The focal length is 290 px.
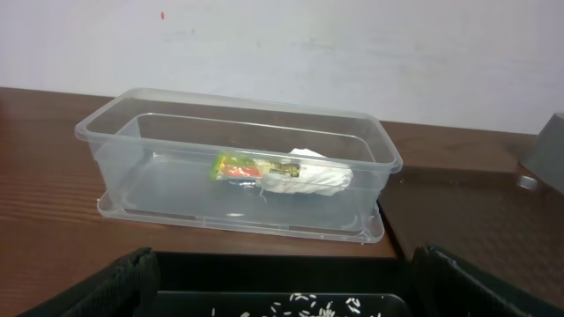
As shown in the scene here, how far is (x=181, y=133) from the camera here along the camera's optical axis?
408 millimetres

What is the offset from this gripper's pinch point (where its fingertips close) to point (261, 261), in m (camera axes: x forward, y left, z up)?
(0.149, 0.019, -0.054)

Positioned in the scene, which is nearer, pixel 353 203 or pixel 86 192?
pixel 353 203

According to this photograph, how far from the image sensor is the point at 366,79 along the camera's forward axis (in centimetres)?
56.9

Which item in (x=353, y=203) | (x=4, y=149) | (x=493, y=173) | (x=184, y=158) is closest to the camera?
(x=184, y=158)

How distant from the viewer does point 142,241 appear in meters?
0.29

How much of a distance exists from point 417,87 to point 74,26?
0.66m

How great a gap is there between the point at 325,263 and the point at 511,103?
615mm

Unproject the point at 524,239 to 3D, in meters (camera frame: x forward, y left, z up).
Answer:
(0.350, -0.298, -0.100)

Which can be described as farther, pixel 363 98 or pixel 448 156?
pixel 363 98

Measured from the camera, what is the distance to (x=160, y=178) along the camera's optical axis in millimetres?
290

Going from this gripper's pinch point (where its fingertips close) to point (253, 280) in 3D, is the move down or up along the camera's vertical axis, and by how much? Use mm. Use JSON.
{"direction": "down", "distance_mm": 73}

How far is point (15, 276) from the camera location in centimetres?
24.8

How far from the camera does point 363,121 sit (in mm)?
364

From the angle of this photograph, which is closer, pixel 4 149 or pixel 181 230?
pixel 181 230

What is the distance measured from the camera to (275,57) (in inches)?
21.33

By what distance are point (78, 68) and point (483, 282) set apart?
2.265ft

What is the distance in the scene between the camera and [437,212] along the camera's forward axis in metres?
0.38

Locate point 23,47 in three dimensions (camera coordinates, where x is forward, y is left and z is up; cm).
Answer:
(53.1, 48.9, 21.0)

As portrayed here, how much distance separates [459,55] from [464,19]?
0.206ft

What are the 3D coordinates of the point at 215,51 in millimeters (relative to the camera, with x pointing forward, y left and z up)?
(534, 129, 202)

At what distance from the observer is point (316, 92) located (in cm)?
58.0

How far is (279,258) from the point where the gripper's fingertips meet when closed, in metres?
0.16

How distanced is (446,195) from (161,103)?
0.42 metres

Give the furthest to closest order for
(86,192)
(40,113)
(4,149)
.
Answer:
(40,113)
(4,149)
(86,192)

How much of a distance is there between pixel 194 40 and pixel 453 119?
56.1 cm

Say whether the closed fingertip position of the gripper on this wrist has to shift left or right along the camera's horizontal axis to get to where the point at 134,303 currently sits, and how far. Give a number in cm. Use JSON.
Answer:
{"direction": "left", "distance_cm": 4.5}
